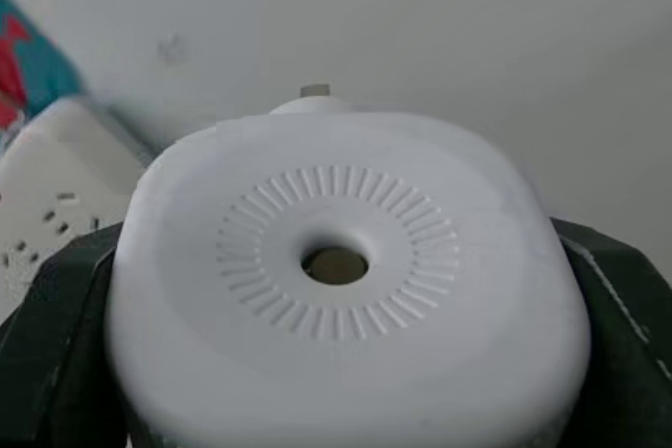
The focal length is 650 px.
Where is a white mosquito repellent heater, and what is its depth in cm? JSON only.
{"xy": [347, 324], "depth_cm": 7.2}
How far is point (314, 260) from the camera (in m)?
0.09
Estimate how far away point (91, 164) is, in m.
0.27
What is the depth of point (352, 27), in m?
0.23
